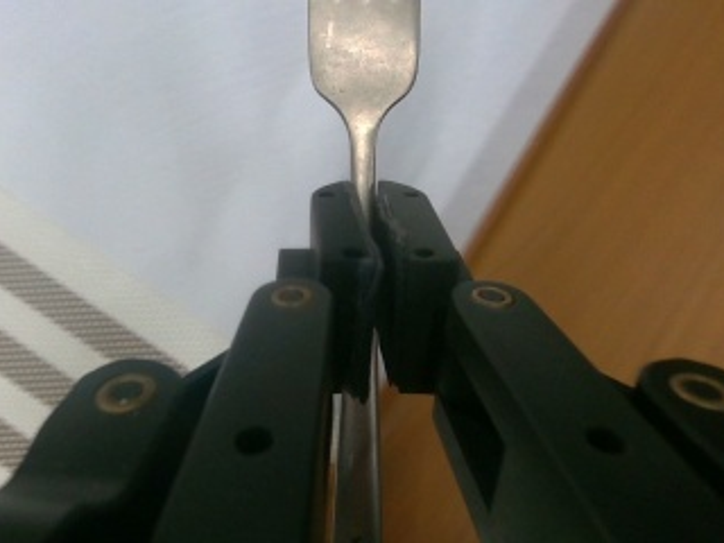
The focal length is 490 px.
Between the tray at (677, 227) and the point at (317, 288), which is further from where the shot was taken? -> tray at (677, 227)
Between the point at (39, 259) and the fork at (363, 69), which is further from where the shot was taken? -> point at (39, 259)
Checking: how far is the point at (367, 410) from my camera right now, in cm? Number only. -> 9.6
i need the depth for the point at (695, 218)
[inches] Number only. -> 6.2
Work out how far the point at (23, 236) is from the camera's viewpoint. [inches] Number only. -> 6.0
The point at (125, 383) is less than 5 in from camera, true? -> Yes
